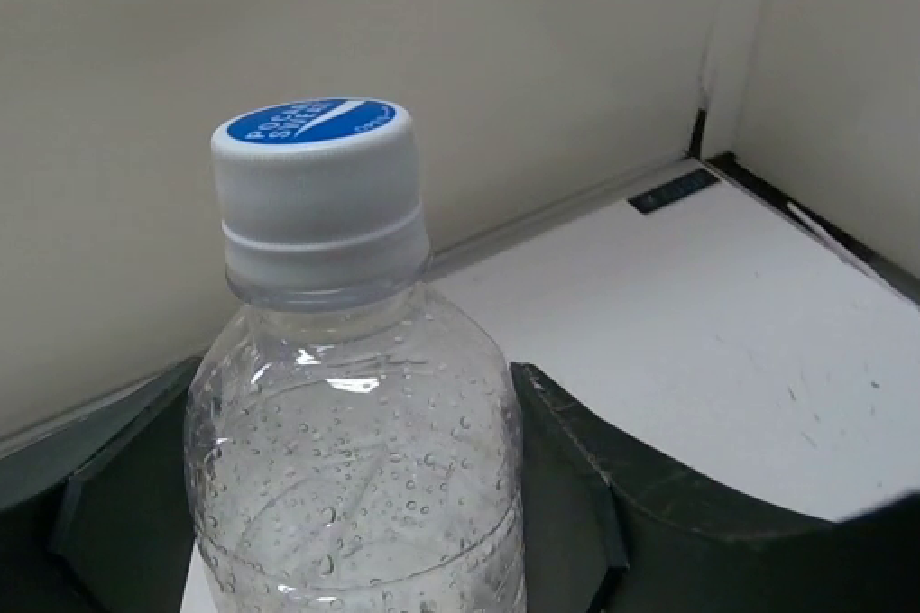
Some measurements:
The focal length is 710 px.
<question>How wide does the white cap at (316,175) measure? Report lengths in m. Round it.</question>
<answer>0.03 m.</answer>
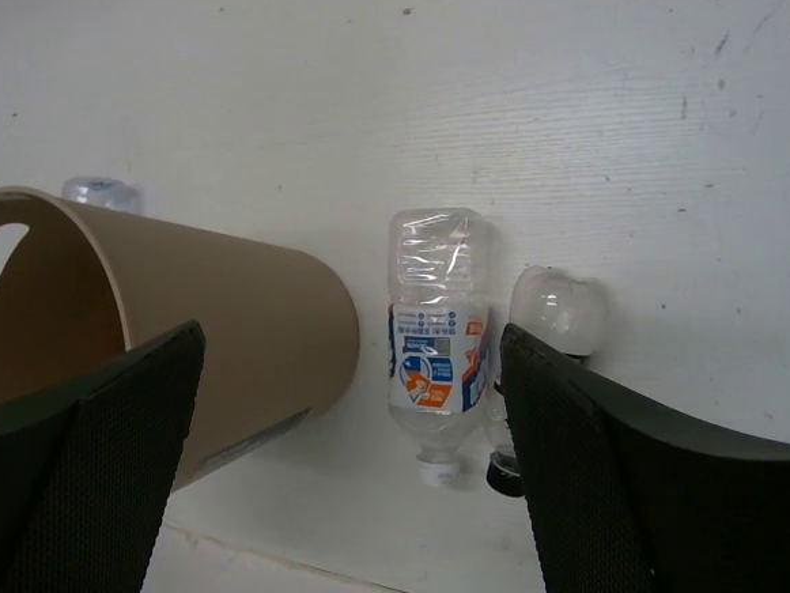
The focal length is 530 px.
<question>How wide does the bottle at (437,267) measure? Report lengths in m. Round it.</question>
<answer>0.07 m.</answer>
